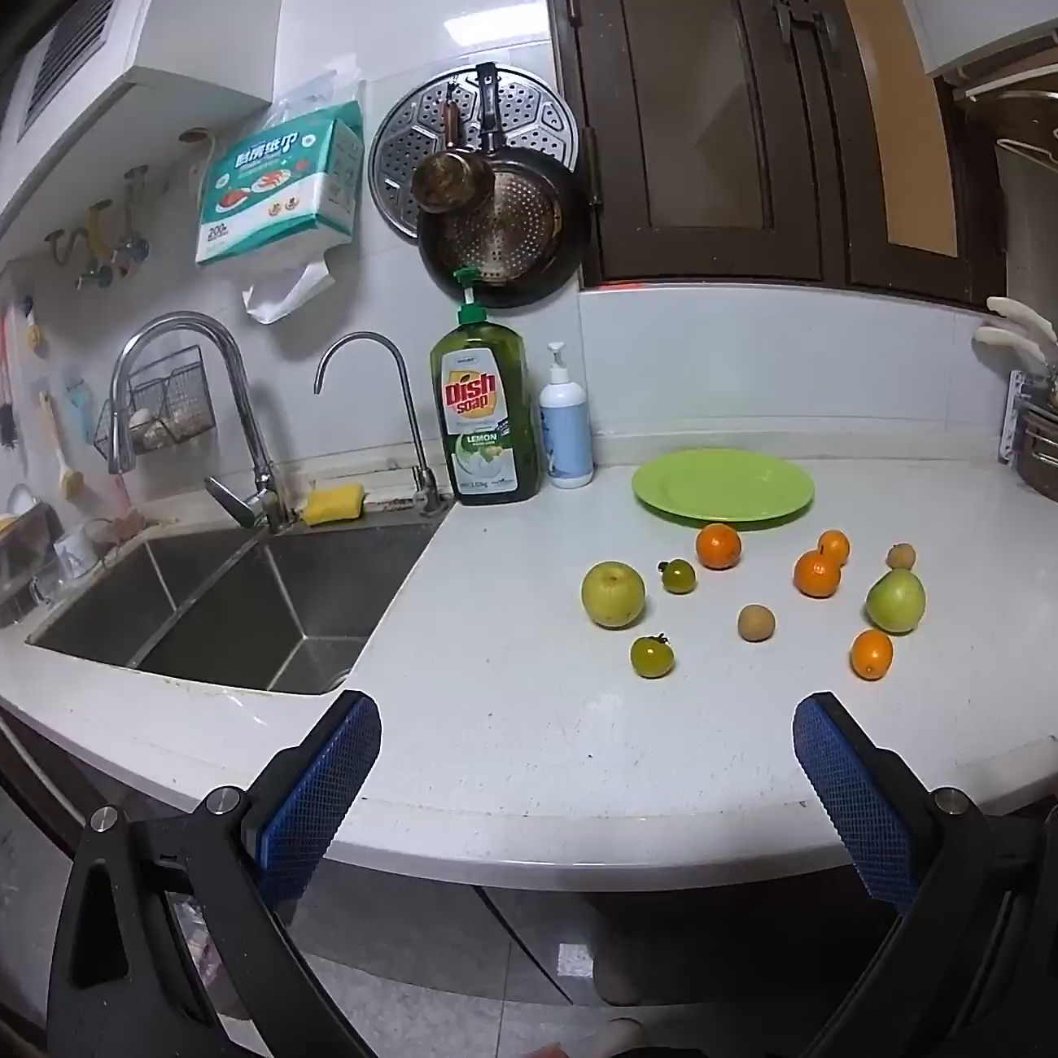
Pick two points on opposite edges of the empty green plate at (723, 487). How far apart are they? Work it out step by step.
Actual size ≈ 22.0 cm
Edge pixels: (631, 483), (815, 492)
Apparent size = √((815 − 631)² + (492 − 483)²) = 184 px
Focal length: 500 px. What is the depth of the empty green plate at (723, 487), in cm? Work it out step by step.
Depth = focal length × actual size / apparent size = 500 × 22.0 / 184 = 59.8 cm
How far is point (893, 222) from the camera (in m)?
0.559
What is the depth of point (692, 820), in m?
0.235
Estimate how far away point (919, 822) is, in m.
0.058
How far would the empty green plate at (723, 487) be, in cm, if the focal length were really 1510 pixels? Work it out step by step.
Depth = focal length × actual size / apparent size = 1510 × 22.0 / 184 = 180.5 cm
